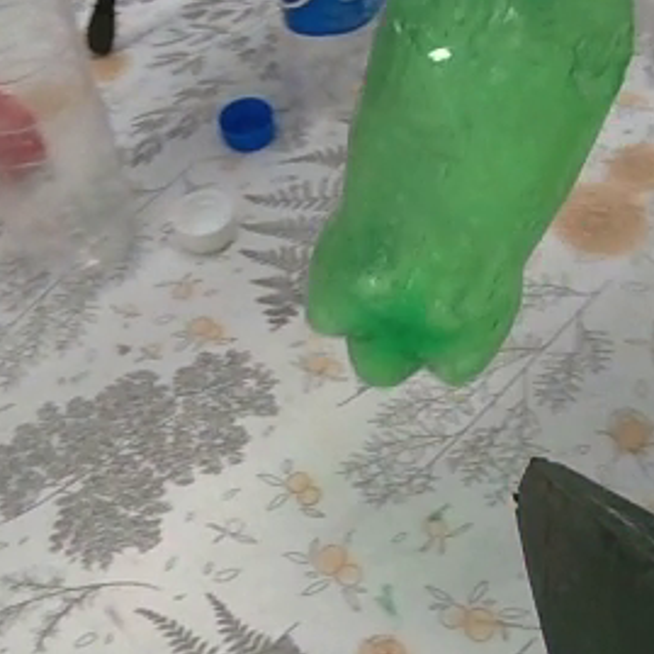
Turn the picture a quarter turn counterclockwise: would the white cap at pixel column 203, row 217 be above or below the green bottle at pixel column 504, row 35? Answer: below
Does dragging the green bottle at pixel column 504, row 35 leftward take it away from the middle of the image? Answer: no
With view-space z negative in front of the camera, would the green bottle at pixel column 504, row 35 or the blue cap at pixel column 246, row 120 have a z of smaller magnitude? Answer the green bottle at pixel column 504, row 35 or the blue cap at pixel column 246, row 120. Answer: the green bottle
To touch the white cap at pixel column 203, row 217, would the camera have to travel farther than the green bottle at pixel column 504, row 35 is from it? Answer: yes
